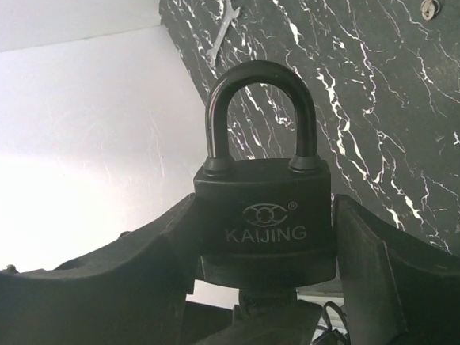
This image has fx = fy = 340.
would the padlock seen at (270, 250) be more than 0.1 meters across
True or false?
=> false
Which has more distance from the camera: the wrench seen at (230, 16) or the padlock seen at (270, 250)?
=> The wrench is the more distant one.
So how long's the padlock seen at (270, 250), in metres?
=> About 0.088 meters, I think.
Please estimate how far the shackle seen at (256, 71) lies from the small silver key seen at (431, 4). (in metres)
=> It's about 0.240 meters.
